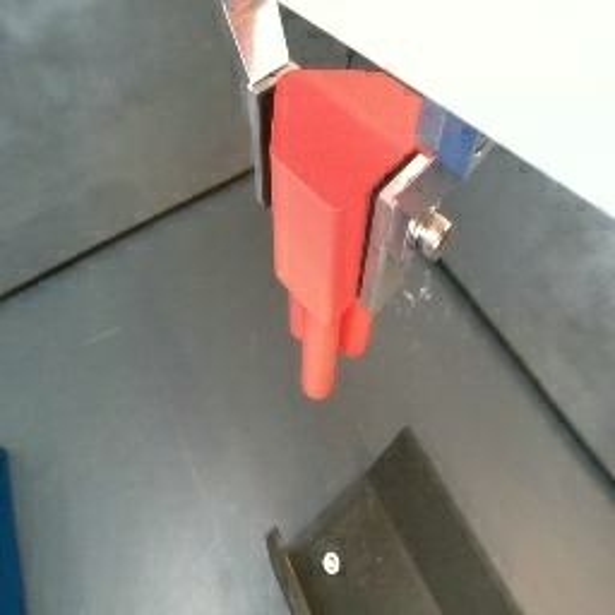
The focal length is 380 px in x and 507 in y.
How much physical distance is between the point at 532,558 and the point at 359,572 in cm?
11.8

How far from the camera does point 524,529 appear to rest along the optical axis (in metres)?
0.255

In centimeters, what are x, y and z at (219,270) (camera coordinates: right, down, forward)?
(-7.2, -2.7, 34.0)

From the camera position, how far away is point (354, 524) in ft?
0.810

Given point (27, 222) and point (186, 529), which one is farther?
point (27, 222)

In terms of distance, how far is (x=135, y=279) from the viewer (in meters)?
0.332

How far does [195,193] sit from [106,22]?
12.7cm

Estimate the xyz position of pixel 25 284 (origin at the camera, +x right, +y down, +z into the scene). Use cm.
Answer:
(-23.8, -1.7, 32.2)

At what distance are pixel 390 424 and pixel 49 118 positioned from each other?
0.333m

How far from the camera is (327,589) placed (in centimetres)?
23.1

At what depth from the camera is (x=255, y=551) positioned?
0.804 ft

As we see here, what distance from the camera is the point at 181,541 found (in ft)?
0.806

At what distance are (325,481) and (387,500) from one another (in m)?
0.044

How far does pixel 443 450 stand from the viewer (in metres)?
0.277

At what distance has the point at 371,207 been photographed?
12.1cm

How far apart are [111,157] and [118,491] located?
0.214 m

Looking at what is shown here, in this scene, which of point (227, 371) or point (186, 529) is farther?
point (227, 371)

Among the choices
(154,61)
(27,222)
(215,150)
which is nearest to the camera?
(27,222)

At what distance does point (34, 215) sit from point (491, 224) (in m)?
0.388

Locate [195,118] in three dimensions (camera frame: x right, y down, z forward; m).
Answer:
(-0.099, -0.137, 0.357)

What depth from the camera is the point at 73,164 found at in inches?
12.64

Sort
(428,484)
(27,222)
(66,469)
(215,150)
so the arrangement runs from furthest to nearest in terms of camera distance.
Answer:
(215,150) → (27,222) → (66,469) → (428,484)

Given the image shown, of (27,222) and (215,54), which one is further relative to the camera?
(215,54)
